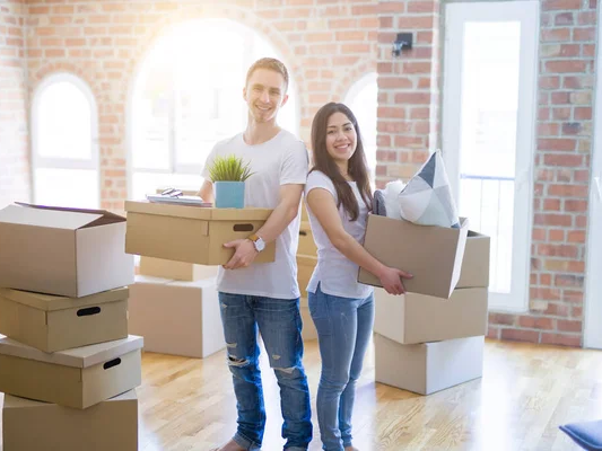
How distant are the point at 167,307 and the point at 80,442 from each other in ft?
5.15

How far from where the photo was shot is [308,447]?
3379 millimetres

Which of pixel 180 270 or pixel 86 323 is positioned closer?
pixel 86 323

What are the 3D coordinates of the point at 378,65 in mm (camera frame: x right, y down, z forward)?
(452, -927, 4918)

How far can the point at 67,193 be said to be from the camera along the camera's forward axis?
699 cm

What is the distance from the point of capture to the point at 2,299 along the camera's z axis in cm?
319

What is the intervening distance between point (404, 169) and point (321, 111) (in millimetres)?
2036

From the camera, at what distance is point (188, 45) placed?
21.4 feet

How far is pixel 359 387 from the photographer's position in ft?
13.6

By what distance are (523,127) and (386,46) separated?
91cm

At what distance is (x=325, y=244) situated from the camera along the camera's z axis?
2.98 meters

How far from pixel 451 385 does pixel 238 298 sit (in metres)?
1.57

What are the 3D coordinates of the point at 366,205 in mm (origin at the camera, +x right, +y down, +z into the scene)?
(235, -71, 3035)

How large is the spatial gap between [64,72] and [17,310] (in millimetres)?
4029

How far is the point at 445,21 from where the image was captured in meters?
4.86

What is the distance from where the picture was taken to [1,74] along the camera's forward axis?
662cm

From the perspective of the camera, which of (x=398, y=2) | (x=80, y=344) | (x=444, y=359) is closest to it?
(x=80, y=344)

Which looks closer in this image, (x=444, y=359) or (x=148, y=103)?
(x=444, y=359)

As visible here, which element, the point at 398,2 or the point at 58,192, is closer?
the point at 398,2

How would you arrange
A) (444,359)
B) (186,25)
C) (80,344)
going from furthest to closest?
1. (186,25)
2. (444,359)
3. (80,344)

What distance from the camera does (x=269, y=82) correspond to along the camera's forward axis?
116 inches

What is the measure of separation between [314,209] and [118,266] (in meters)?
0.80

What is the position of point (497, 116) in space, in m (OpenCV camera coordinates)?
(1.13, -0.62, 4.86)
